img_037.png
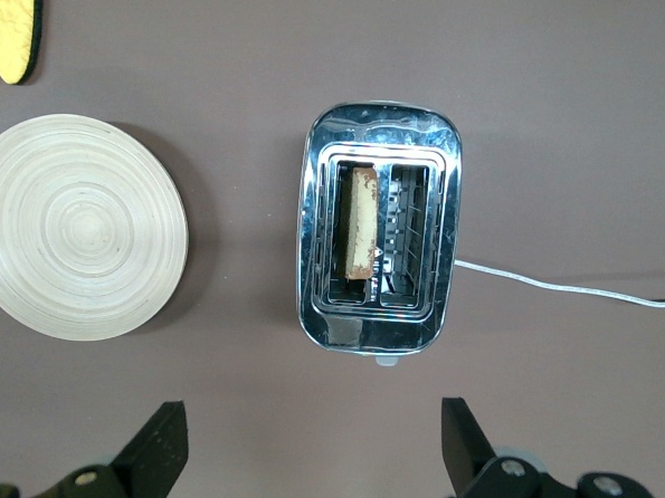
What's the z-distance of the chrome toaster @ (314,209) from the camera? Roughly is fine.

16 inches

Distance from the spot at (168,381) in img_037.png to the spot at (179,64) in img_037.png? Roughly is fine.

18 inches

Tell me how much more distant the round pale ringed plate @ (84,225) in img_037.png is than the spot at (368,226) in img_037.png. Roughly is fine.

9 inches

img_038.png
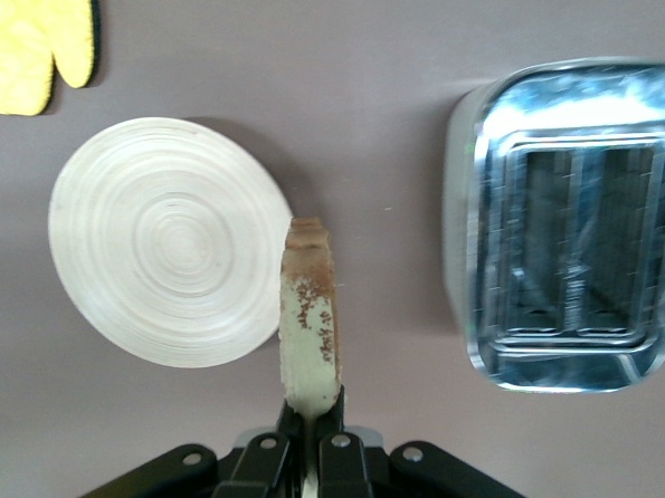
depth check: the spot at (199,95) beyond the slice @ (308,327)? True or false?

True

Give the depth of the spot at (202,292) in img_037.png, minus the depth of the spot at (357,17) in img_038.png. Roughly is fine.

7 inches

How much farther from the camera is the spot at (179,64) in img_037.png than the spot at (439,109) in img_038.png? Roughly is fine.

5 inches

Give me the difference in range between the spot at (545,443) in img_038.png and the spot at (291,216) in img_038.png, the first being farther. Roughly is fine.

3 inches

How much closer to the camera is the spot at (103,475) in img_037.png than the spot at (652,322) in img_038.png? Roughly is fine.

8 inches

